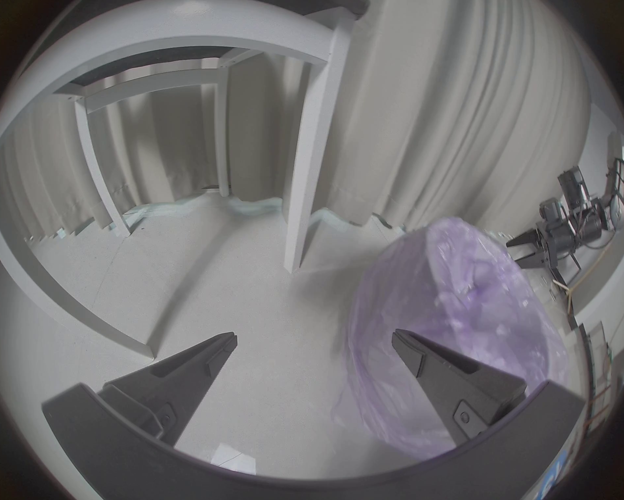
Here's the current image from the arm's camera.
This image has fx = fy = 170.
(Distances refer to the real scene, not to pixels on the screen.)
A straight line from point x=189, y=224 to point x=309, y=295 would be 380 millimetres long.
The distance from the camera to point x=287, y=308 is 312 millimetres.
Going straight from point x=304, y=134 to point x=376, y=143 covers 266 millimetres.
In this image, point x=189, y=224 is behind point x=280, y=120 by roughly 56 millimetres.
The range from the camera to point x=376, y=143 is 350 millimetres.
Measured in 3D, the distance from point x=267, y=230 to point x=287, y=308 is 227 millimetres.
